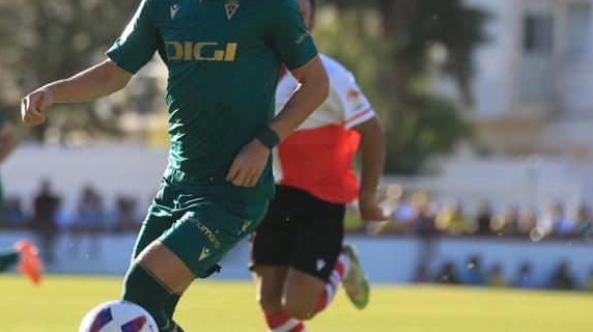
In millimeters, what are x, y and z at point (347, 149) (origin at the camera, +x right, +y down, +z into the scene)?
(300, -94, 11307)

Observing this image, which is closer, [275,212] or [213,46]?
[213,46]

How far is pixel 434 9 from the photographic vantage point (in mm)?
47162

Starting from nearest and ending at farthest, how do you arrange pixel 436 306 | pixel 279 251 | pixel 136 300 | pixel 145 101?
pixel 136 300
pixel 279 251
pixel 436 306
pixel 145 101

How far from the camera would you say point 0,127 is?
16.1 meters

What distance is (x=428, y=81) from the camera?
5287cm

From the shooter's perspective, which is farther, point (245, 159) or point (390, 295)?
point (390, 295)

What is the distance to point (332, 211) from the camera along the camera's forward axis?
11038 mm

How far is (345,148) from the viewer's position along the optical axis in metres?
11.3

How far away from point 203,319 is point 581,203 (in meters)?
22.6

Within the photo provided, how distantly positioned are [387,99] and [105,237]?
45.1 ft

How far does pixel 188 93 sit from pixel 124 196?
3097 cm

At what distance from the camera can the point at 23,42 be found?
60.0 meters

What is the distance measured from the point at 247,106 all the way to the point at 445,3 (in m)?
40.0

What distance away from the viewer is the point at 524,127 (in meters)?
63.5

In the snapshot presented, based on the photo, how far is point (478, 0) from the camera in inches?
2482

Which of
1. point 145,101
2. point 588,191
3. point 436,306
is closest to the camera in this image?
point 436,306

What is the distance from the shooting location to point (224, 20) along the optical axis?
7.79 m

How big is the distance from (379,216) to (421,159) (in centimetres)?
4263

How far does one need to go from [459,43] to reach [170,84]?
4081cm

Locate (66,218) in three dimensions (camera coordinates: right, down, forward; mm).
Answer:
(-4364, 993, 36797)

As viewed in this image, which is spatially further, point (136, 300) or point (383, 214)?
point (383, 214)

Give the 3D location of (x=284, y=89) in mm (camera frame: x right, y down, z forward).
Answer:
(-69, -442, 11195)
